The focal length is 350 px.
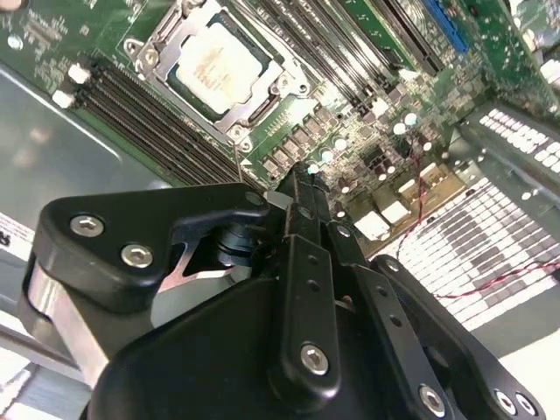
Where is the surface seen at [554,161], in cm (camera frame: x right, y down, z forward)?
(13.6, -2.3, 16.9)

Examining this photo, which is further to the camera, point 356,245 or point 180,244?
point 356,245

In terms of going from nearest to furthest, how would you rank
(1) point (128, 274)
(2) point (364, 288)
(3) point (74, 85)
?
(1) point (128, 274) → (2) point (364, 288) → (3) point (74, 85)

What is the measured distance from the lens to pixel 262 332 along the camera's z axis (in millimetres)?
72

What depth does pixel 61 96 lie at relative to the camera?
0.689ft

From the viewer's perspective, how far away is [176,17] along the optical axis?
19.9cm

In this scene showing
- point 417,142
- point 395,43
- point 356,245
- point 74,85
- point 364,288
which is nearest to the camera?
point 364,288

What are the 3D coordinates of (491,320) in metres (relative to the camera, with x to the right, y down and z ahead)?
(0.104, 0.055, 0.168)

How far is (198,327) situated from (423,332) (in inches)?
2.62

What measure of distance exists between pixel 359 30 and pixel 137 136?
0.161m

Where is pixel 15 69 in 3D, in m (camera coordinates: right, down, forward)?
(-0.166, -0.088, 0.217)

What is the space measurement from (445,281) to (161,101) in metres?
0.210

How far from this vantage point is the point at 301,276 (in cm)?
8.4

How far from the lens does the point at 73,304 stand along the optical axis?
6.6 cm

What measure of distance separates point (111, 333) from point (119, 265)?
1.3 centimetres

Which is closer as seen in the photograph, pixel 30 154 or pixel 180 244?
pixel 180 244

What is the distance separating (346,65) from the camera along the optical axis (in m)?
0.218

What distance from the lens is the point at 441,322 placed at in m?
0.096

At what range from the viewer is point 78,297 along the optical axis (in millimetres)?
68

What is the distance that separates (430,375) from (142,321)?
0.060 meters

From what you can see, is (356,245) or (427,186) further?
(427,186)

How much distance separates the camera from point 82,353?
0.216 ft

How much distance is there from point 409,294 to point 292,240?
40 mm
